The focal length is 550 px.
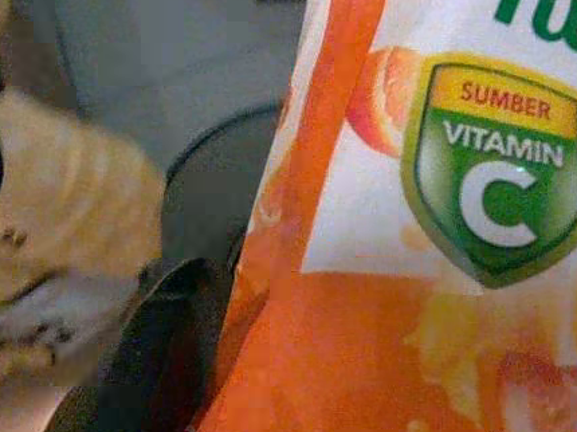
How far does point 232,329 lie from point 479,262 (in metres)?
0.030

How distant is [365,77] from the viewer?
6.1cm

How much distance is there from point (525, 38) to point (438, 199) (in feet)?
0.068

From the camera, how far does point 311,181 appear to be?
0.199 ft

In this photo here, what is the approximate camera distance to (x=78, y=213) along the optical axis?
1.087 ft

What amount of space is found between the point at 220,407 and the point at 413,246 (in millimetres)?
27

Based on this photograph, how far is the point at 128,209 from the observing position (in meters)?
0.360

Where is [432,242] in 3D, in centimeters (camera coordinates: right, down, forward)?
(1.5, 0.3, 5.7)

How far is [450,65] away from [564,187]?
0.018 metres

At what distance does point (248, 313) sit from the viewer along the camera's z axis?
63mm

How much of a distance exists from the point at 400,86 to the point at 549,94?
1.6cm

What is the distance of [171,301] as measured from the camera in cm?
7.2

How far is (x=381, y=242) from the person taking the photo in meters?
0.057

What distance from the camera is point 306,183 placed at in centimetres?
6.1

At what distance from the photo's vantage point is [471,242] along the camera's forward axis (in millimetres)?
57

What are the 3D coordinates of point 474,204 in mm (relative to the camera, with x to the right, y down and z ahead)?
(20, -1, 57)

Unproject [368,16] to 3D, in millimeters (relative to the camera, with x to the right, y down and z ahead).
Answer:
(9, -23, 62)

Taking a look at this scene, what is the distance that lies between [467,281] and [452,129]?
0.054 feet
